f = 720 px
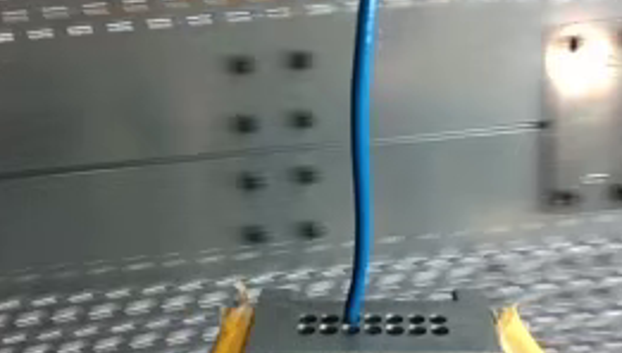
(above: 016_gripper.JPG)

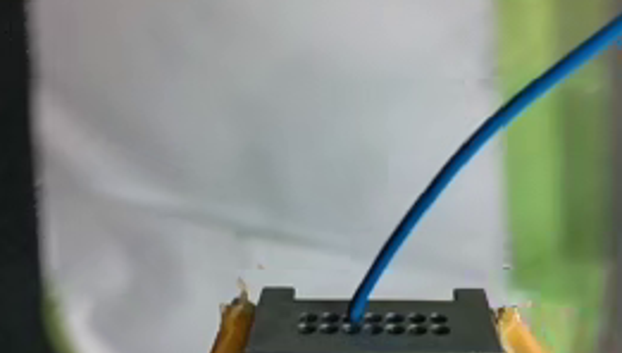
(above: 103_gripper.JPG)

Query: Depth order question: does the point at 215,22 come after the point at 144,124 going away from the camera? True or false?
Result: False.
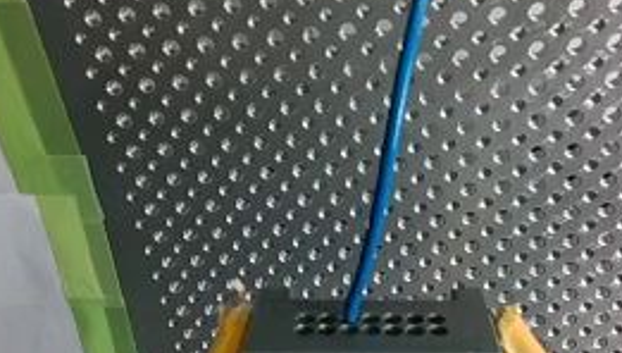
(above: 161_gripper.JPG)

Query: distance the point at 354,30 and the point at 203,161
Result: Approximately 12.3 cm.
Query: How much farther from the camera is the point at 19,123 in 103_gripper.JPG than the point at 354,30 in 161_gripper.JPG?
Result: 11.7 cm.
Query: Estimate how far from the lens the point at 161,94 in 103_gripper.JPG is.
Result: Approximately 45.2 cm.
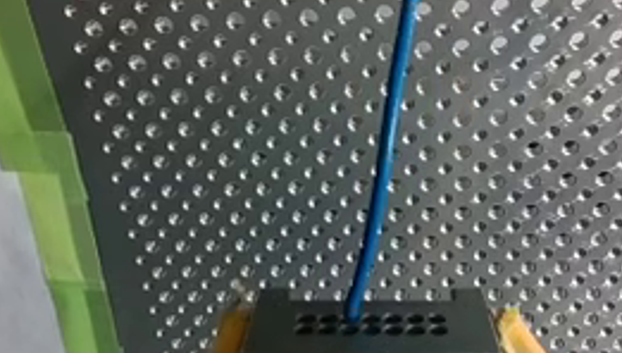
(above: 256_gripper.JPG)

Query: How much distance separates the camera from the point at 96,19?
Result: Approximately 41.0 cm.
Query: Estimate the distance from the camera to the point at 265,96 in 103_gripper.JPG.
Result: Approximately 41.5 cm.
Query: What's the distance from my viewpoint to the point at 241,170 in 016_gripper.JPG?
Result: Approximately 39.0 cm.
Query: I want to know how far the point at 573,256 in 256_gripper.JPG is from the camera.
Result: Approximately 42.7 cm.
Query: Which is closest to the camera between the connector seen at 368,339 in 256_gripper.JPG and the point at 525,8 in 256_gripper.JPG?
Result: The connector seen at 368,339 in 256_gripper.JPG.
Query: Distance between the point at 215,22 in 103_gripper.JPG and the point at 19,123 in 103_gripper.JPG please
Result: Approximately 18.5 cm.
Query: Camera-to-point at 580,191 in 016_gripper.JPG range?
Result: Approximately 38.3 cm.
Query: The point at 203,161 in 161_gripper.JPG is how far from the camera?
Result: Approximately 44.4 cm.
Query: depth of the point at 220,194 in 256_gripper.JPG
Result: Approximately 44.6 cm.
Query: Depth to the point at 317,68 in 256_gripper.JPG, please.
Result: Approximately 40.1 cm.
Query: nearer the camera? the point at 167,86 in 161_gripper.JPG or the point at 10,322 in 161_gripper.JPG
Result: The point at 167,86 in 161_gripper.JPG.
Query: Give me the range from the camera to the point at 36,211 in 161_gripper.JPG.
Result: Approximately 48.0 cm.
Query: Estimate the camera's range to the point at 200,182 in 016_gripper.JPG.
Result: Approximately 39.2 cm.
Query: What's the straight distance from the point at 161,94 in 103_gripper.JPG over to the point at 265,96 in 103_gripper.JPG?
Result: Approximately 7.5 cm.
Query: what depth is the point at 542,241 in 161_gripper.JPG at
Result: Approximately 43.4 cm.
